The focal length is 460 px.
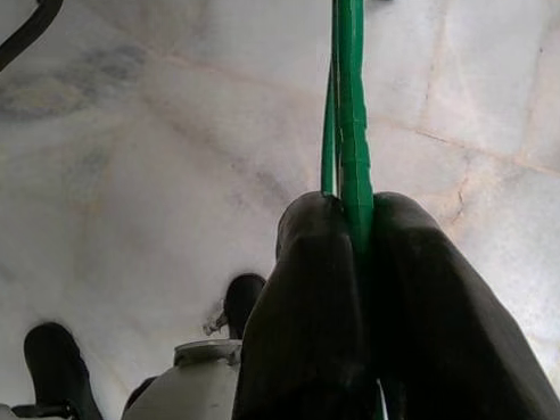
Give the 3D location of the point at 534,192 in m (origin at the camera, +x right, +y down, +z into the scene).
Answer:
(0.357, -0.024, 0.642)

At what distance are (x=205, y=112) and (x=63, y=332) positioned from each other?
37.2 centimetres

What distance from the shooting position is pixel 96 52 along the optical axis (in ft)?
2.150

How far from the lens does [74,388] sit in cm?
62.2

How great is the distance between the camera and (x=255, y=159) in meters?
0.643

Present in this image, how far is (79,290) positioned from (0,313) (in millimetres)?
123

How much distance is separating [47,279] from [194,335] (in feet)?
0.747

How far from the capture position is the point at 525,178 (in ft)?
2.105

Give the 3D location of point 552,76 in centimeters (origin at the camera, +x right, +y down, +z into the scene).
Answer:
(38.5, -18.8, 64.0)

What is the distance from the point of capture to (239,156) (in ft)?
2.112

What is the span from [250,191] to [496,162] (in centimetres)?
34.7

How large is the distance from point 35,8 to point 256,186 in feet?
1.355

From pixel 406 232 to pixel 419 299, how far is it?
0.012 metres

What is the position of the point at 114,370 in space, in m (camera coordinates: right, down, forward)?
(-0.237, 0.230, 0.664)

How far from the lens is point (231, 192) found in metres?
0.643

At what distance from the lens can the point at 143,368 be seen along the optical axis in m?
0.660

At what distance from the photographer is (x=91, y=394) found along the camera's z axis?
663 mm

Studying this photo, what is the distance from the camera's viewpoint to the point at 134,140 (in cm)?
65.1
